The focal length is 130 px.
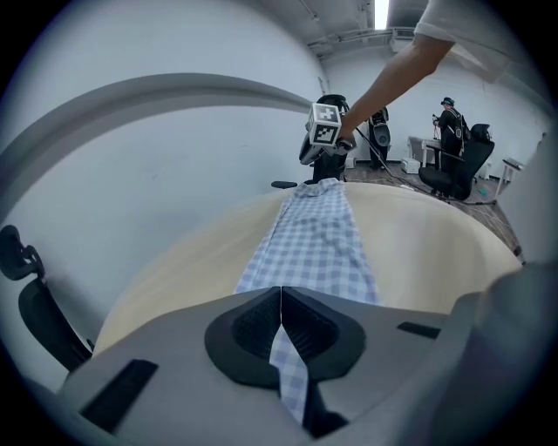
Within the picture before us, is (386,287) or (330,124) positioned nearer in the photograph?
(386,287)

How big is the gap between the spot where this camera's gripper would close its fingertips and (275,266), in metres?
0.105

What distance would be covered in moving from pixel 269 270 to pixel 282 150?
1452 millimetres

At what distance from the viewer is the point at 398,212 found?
0.242 meters

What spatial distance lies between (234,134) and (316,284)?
1085 millimetres

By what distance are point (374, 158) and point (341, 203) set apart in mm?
3269

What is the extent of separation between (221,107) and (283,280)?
1134 millimetres

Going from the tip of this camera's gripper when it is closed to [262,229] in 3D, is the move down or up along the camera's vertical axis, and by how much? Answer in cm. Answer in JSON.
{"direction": "up", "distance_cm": 3.5}

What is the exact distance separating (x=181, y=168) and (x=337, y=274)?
2.789ft

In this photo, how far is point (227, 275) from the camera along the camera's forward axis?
22.0cm

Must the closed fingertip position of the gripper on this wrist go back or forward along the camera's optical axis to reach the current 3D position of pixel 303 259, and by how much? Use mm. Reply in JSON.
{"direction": "forward", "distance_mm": 99}

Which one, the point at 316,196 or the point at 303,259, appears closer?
the point at 303,259

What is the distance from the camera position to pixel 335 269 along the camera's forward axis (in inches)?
6.99

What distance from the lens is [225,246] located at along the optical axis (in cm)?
29.5

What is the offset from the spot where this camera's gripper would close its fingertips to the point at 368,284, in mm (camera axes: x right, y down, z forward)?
(106, 28, 34)

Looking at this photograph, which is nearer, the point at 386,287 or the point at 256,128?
the point at 386,287

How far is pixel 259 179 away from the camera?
3.648ft

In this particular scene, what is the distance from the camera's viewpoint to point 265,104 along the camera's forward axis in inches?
41.80

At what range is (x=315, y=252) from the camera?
8.47 inches

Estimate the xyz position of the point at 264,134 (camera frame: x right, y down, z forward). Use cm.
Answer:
(-14.7, -82.6, 110.5)

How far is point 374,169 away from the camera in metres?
2.546

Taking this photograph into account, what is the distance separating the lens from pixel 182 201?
634mm

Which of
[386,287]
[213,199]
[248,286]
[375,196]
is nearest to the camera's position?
[386,287]

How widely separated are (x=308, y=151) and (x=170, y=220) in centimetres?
73.7

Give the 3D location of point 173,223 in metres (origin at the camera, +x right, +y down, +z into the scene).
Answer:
(-0.576, 0.007, 0.603)

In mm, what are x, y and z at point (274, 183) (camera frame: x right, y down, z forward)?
(-49, -316, 1049)

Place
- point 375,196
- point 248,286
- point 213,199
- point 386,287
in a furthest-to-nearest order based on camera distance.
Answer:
point 213,199 > point 375,196 > point 248,286 > point 386,287
